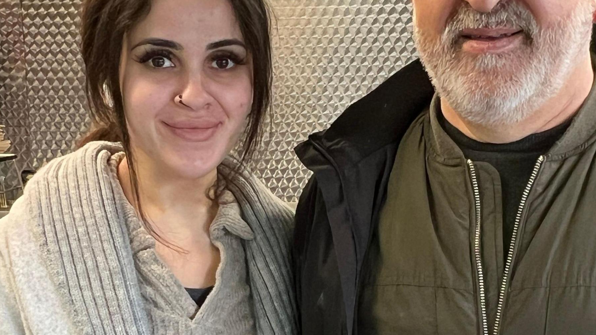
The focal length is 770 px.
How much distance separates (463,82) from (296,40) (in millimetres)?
1929

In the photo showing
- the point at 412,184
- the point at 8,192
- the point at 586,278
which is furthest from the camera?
the point at 8,192

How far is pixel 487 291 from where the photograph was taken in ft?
3.27

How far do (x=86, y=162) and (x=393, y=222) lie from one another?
1.52ft

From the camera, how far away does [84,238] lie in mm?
1091

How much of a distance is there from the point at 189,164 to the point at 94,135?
0.26 metres

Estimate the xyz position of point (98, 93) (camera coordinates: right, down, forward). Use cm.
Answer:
(-30, -11, 120)

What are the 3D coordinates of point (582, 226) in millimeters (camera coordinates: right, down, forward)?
(368, 77, 972)

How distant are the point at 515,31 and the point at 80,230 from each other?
0.66 meters

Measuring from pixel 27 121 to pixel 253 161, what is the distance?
1063mm

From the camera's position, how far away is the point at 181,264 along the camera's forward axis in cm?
116

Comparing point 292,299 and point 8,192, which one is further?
point 8,192

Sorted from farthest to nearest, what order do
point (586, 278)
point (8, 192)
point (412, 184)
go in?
point (8, 192), point (412, 184), point (586, 278)

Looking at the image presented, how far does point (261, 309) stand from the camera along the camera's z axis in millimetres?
1135

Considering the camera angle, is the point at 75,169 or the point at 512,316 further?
the point at 75,169

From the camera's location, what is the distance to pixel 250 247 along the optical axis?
1.19 metres

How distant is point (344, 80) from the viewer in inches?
114

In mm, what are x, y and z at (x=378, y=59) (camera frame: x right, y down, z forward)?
(302, -399, 2888)

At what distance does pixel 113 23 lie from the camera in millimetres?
1134

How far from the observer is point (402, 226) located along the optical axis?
3.58ft

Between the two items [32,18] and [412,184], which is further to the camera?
[32,18]

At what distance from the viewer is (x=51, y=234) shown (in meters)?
1.09

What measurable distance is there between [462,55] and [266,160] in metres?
1.91
